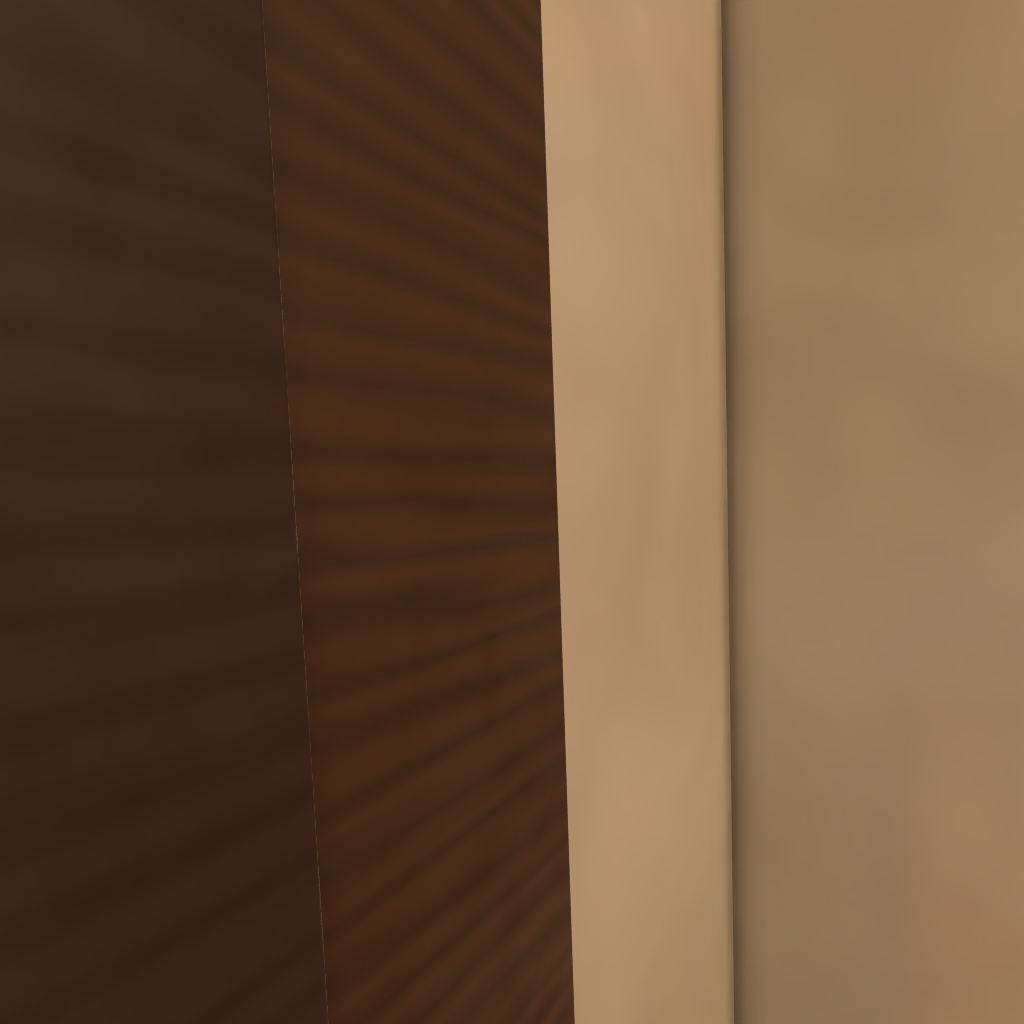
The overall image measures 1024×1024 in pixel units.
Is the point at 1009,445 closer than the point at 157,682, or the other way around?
the point at 157,682

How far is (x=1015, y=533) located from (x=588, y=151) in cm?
54.4

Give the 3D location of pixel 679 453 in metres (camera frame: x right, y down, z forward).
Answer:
(0.165, -0.058, 0.695)

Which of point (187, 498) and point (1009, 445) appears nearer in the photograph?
point (187, 498)

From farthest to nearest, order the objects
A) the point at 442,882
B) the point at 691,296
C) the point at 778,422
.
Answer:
the point at 778,422 > the point at 691,296 > the point at 442,882

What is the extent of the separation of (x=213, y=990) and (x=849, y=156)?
2.809 feet

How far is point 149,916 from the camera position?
0.136m

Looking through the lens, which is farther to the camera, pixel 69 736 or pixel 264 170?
pixel 264 170

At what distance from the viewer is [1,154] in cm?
11.4

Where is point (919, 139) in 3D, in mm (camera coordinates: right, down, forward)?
(403, -369, 698)

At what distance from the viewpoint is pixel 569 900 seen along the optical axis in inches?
12.28

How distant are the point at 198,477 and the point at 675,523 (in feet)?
1.932

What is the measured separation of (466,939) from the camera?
24.8 centimetres

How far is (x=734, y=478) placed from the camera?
82.7 cm

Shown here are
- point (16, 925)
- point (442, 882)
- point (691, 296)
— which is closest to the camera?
point (16, 925)

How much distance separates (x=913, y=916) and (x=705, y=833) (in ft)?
0.779

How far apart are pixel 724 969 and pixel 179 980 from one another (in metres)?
0.904

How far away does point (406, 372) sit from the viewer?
0.217 metres

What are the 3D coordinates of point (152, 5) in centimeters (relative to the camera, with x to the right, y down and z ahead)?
(-6.8, -9.6, 13.4)

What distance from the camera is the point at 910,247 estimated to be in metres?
0.711

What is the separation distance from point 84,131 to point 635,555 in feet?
1.726

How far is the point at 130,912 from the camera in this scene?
13.3 centimetres

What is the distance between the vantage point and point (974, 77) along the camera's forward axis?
26.37 inches
